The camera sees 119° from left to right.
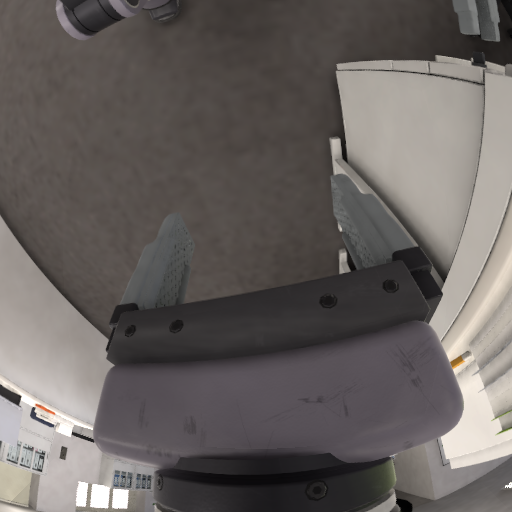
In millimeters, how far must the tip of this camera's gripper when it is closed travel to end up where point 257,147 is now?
684

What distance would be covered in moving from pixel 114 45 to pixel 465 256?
3.253 ft

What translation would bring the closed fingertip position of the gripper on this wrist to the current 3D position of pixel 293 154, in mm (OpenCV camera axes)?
(125, -312, 618)

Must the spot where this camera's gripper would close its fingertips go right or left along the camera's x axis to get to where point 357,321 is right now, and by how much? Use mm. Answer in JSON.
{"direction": "right", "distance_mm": 23}

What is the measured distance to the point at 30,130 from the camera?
591mm

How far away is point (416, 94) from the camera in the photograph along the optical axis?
26.8cm

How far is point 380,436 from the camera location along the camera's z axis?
0.109 feet

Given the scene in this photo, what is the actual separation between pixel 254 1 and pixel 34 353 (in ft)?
5.82

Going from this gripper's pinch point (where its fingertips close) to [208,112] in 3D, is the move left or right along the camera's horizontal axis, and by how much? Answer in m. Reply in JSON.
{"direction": "left", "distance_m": 0.149}

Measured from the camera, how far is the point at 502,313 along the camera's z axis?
7.47 inches

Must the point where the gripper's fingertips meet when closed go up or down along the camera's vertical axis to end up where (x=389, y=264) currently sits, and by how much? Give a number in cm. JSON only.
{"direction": "down", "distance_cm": 3.0}

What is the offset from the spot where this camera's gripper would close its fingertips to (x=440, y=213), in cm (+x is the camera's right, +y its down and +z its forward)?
(29.7, -4.1, 16.4)

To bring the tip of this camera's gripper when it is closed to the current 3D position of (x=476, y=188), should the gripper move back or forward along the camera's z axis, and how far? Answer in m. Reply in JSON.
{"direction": "forward", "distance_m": 0.027}

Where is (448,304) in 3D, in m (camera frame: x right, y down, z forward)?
(0.275, 0.069, 0.271)

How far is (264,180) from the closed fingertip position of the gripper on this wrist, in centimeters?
72.0

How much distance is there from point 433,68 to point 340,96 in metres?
0.45

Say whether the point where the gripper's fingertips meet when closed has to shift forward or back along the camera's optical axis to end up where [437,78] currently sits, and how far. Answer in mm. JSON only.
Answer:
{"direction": "forward", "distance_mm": 54}

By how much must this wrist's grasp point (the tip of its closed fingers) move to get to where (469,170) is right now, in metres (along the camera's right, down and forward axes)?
(0.274, -0.082, 0.067)

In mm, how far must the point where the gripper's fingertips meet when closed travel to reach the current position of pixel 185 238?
49

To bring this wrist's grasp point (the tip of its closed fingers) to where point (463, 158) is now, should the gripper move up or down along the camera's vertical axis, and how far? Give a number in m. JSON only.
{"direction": "up", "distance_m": 0.100}
